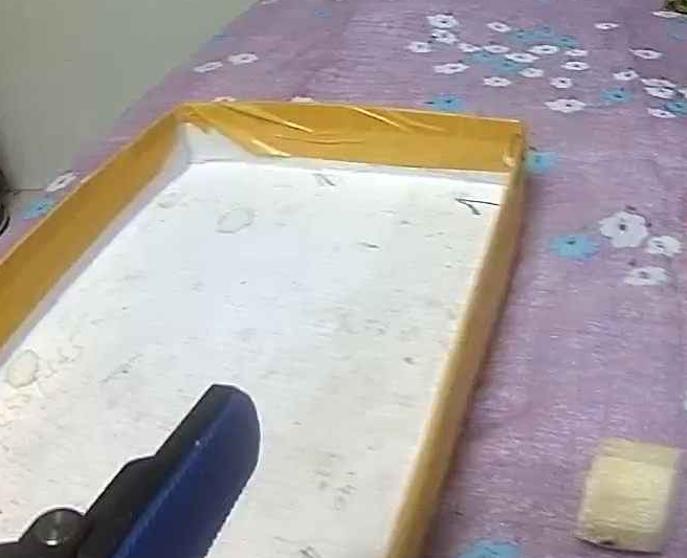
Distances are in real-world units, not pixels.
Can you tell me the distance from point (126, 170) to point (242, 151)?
0.08 metres

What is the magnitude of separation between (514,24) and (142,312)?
422mm

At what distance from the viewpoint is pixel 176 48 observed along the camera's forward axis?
153.3 centimetres

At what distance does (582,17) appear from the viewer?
1.782 ft

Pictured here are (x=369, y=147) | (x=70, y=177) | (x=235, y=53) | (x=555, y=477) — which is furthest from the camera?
(x=235, y=53)

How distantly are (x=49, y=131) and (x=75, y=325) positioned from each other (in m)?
1.77

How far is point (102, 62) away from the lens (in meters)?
1.61

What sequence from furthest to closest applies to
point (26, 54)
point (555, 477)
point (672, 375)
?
1. point (26, 54)
2. point (672, 375)
3. point (555, 477)

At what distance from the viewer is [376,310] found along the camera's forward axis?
0.28 metres

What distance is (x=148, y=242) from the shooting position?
1.155 ft

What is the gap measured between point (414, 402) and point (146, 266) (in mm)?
171

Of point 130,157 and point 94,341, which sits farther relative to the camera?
point 130,157

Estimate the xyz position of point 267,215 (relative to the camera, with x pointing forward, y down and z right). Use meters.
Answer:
(0.353, -0.034, -0.042)

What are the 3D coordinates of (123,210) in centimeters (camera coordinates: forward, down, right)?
(36.4, -3.6, -13.2)

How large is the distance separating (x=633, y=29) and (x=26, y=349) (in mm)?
542

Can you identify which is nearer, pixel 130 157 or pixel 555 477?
pixel 555 477

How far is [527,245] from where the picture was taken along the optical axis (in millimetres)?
301

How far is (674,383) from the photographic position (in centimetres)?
22.2

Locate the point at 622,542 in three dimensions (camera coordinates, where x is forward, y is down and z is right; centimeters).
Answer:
(16.9, 8.2, 7.8)

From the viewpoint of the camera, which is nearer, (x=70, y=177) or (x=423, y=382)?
(x=423, y=382)

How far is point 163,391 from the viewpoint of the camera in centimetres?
26.5

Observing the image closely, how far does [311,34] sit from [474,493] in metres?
0.47

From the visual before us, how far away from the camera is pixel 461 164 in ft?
1.13
